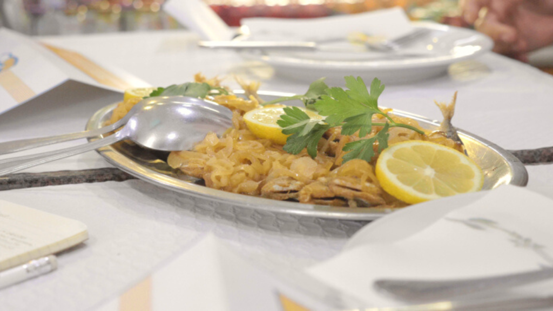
Of the pair the spoon bowl at (176,123) and the lemon slice at (425,171), the one farther out is the spoon bowl.
The camera is separated from the parsley sprig at (339,114) by 47.4 cm.
The surface at (188,118) lies at roughly 52.0 cm from the camera.
The camera sees the silver oval serving platter at a depth of 43.6 cm.
The z-distance from the camera to the white dinner plate at (380,64) is 72.8 cm.
Going straight from the silver oval serving platter at (196,187) to the lemon slice at (425,171) covers 12.8 cm.
The photo places the surface at (73,209) at a depth of 46.5 cm.
